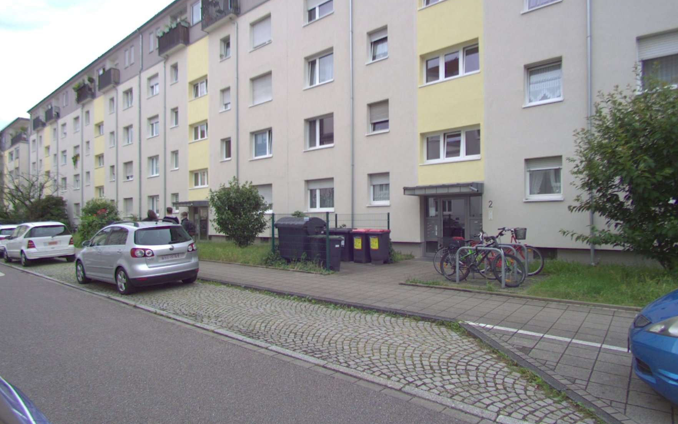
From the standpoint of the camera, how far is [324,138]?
1858 cm

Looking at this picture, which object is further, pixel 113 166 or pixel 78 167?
pixel 78 167

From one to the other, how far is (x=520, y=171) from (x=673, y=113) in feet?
16.8

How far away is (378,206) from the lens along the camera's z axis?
579 inches

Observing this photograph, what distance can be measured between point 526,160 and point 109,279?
11678mm

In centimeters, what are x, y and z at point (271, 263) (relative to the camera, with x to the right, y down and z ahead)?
(-198, 148, 1119)

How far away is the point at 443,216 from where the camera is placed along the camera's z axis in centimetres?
1352

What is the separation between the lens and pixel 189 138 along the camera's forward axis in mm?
23711

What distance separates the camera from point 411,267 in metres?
11.4

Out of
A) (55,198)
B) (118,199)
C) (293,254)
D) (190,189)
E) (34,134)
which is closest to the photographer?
(293,254)

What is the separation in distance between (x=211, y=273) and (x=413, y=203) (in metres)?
7.29

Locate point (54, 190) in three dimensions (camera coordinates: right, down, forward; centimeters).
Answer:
(-3143, -230, 4135)

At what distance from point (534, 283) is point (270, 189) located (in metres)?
13.0

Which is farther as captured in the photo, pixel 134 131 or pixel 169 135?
pixel 134 131

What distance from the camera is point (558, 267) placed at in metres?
9.52

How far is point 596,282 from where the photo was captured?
285 inches

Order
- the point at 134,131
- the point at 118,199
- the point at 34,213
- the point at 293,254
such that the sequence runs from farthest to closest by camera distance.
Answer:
the point at 34,213, the point at 118,199, the point at 134,131, the point at 293,254

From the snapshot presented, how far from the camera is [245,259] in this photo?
12178 millimetres

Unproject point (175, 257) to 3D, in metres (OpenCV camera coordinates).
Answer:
(-3.74, 1.01, 8.63)

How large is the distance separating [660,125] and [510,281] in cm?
376

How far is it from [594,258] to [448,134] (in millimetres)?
5757

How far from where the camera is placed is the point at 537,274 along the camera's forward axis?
9085 millimetres

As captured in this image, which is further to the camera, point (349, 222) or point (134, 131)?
point (134, 131)
